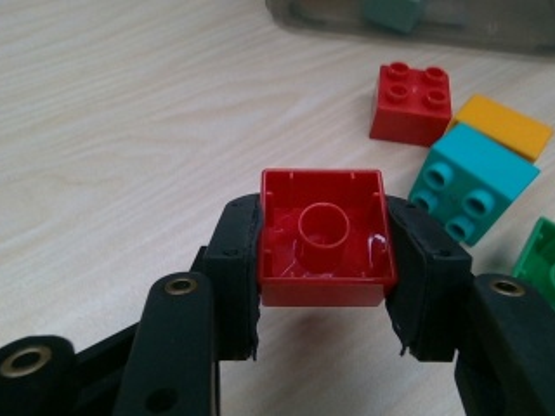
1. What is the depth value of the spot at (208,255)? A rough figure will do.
8 centimeters
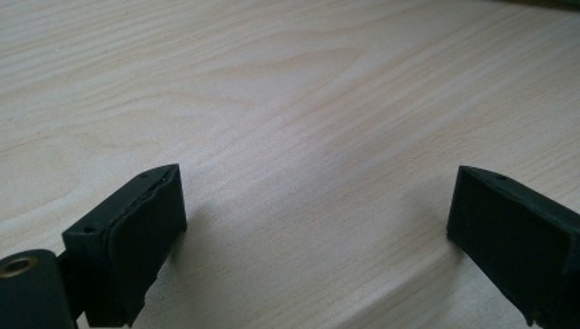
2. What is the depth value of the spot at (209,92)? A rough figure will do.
13 centimeters
